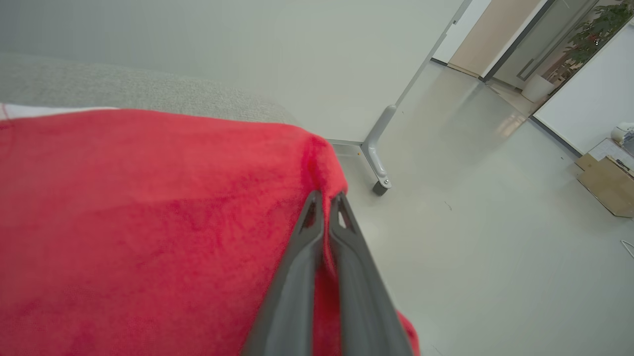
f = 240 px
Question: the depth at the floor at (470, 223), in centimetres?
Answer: 97.9 centimetres

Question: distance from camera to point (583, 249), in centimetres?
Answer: 115.4 centimetres

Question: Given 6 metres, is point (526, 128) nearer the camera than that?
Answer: Yes

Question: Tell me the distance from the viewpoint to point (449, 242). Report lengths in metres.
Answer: 0.851 metres

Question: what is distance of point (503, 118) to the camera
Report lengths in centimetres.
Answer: 234.5 centimetres

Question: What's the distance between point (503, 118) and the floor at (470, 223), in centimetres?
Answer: 197.6 centimetres

